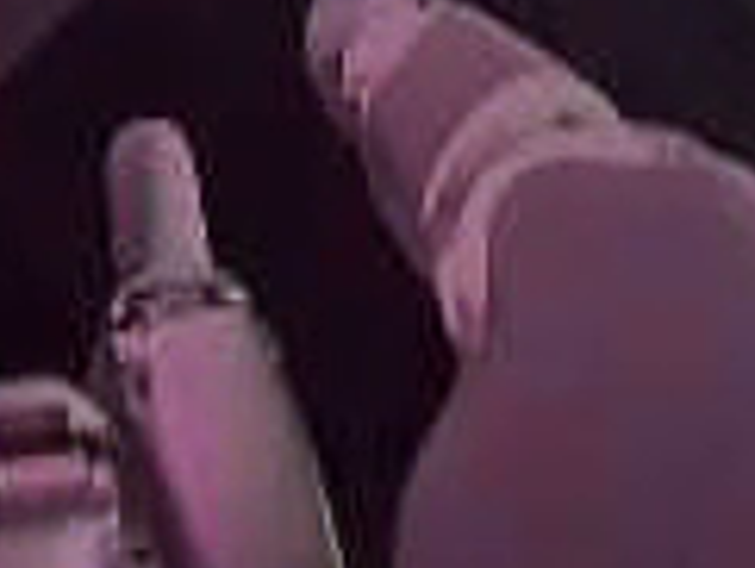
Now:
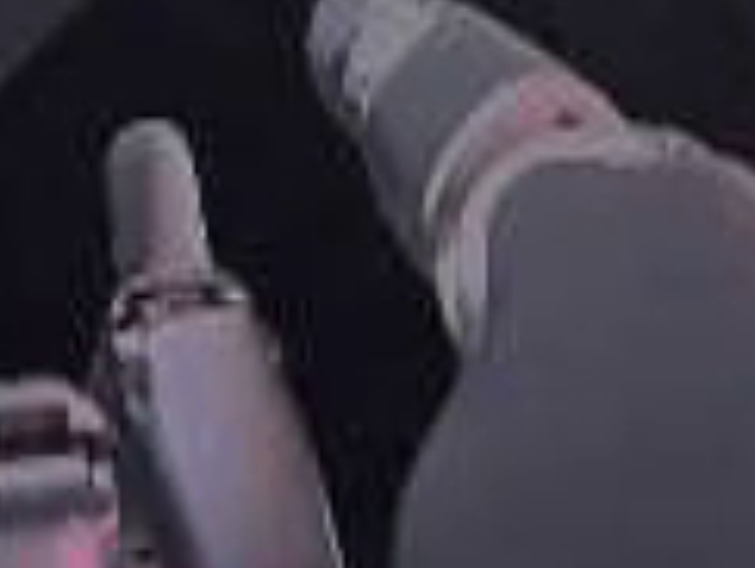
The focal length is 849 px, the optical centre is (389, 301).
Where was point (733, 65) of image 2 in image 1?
[734, 54]
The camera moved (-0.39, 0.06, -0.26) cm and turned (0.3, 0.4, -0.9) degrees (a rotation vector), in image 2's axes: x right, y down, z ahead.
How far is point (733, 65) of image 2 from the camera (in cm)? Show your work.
Same point in image 1: (734, 54)
Lens distortion: too large to triangulate
Estimated depth ≈ 157.2 cm
